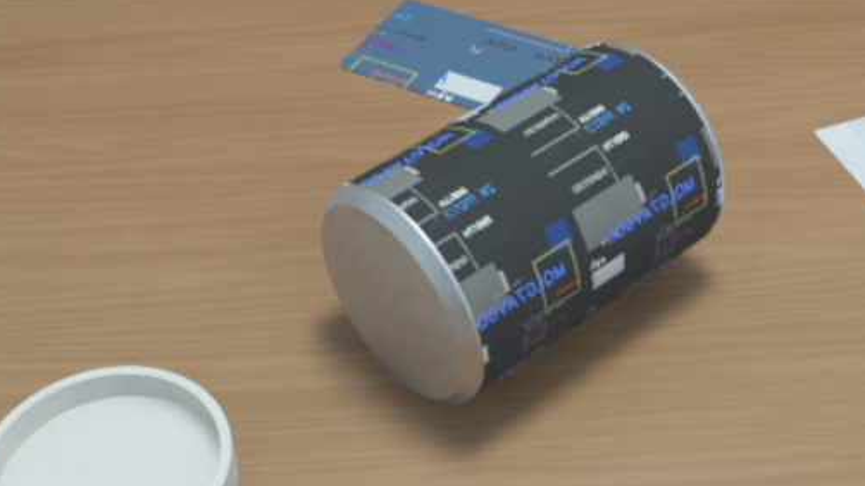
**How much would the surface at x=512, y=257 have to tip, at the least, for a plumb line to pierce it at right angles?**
52°

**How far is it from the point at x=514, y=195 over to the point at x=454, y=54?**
18 cm

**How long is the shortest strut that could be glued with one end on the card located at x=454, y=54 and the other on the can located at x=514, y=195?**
4 cm

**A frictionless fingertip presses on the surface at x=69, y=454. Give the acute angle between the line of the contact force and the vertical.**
0°

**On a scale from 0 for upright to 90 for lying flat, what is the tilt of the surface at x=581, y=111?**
80°

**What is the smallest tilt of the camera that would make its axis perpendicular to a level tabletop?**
47°

